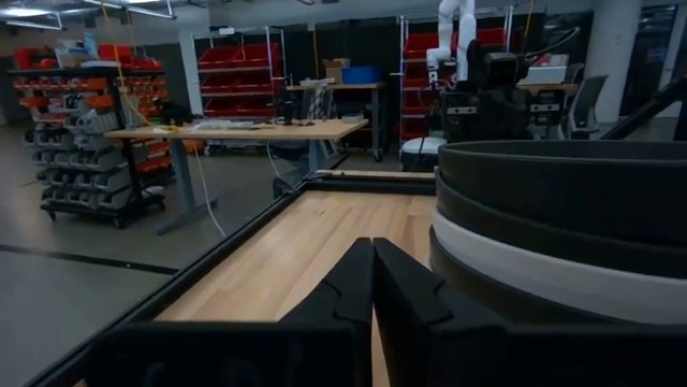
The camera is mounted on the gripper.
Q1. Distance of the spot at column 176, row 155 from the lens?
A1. 313 cm

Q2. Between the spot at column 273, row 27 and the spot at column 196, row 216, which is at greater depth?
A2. the spot at column 273, row 27

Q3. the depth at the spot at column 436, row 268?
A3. 19 cm

